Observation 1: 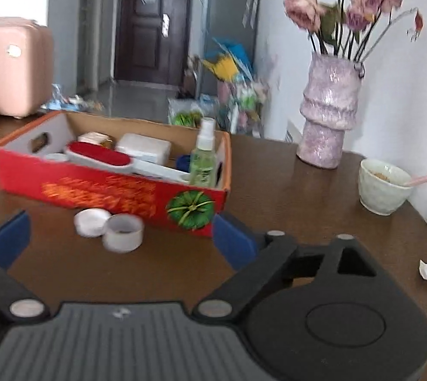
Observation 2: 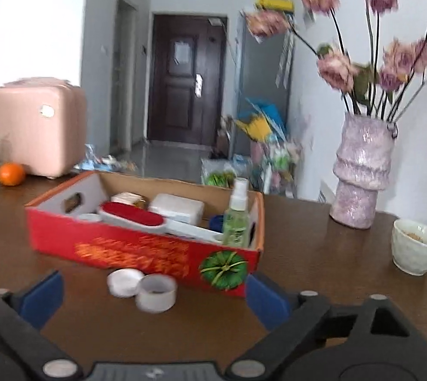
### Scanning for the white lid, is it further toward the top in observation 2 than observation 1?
No.

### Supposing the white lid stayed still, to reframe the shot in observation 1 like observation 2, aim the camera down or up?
Up.

